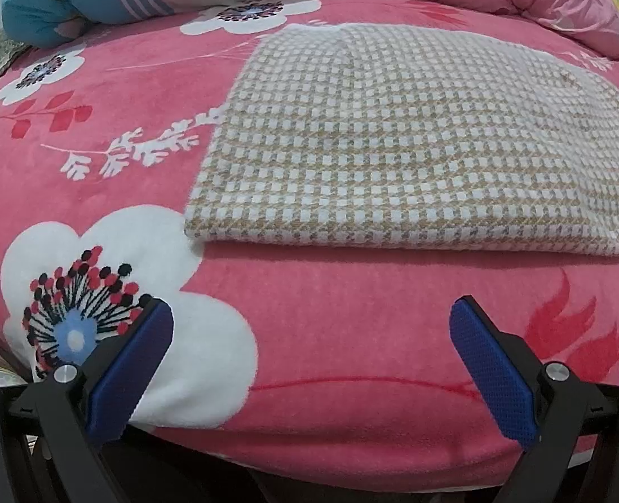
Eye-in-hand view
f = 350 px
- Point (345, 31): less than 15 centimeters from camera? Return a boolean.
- false
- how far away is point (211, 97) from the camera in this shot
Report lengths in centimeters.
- 33.3 centimeters
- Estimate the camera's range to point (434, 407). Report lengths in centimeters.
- 17.6 centimeters
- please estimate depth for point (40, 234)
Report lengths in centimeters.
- 24.0 centimeters
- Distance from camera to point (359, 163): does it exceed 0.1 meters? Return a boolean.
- true
